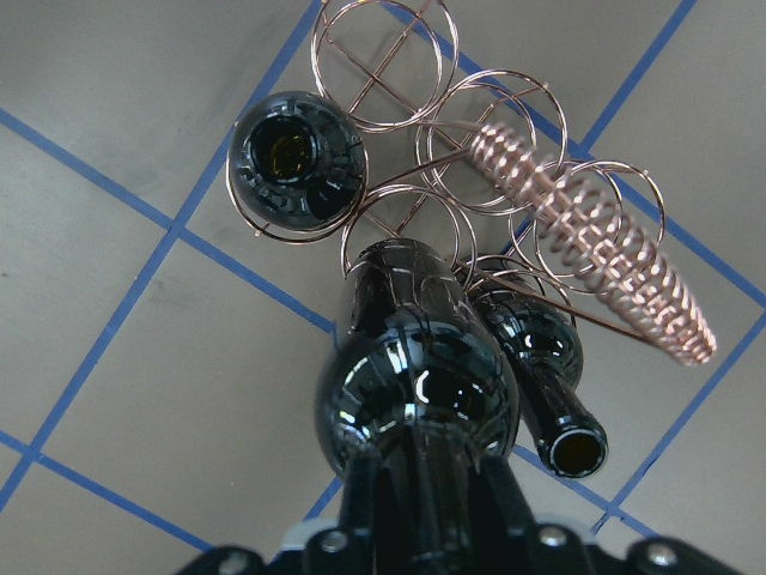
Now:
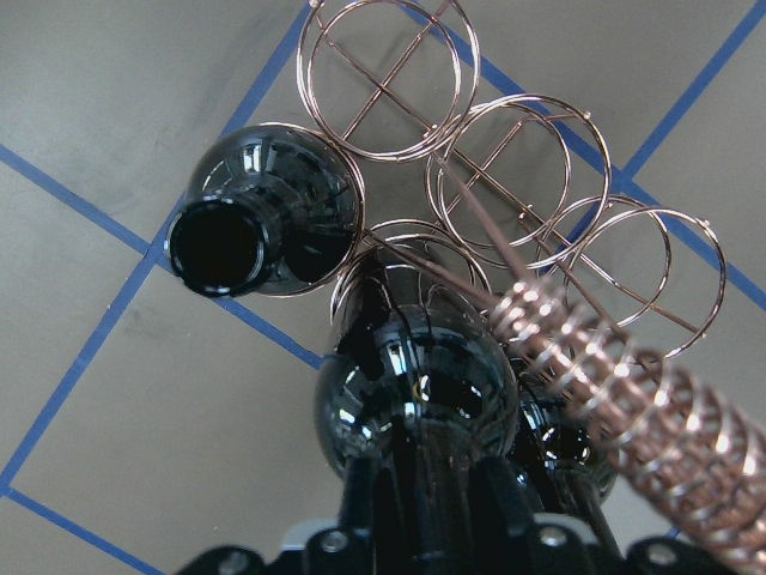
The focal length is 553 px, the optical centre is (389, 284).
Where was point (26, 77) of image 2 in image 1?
[64, 74]
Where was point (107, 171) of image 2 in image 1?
[135, 156]
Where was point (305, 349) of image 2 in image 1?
[313, 311]
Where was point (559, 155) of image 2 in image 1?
[525, 130]
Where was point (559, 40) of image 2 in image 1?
[521, 35]
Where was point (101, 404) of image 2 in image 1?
[127, 369]
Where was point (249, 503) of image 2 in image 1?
[264, 458]
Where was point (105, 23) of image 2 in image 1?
[135, 27]
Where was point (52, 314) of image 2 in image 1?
[83, 287]
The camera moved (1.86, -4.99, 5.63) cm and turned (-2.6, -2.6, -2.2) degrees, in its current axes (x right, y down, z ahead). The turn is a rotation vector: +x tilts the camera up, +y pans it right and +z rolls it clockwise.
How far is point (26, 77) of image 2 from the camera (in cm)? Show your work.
Same point in image 1: (64, 74)
Lens distortion: small
With the camera's turn undone = (64, 74) rotated by (2.6, 2.6, 2.2) degrees = (100, 39)
Parallax in x = 100 − 26 = 74 px
Pixels from centre = 100 − 389 = -289 px
Depth = (focal length × move right − pixels from centre × move ahead) / parallax = (553 × 1.86 − (-289) × 5.63) / 74 = (1028.58 − (-1627.07)) / 74 = 2655.65 / 74 = 35.9 cm
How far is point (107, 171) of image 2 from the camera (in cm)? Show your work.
Same point in image 1: (135, 156)
Lens distortion: small
With the camera's turn undone = (135, 156) rotated by (2.6, 2.6, 2.2) degrees = (167, 123)
Parallax in x = 167 − 107 = 60 px
Pixels from centre = 167 − 389 = -222 px
Depth = (focal length × move right − pixels from centre × move ahead) / parallax = (553 × 1.86 − (-222) × 5.63) / 60 = (1028.58 − (-1249.86)) / 60 = 2278.44 / 60 = 38.0 cm
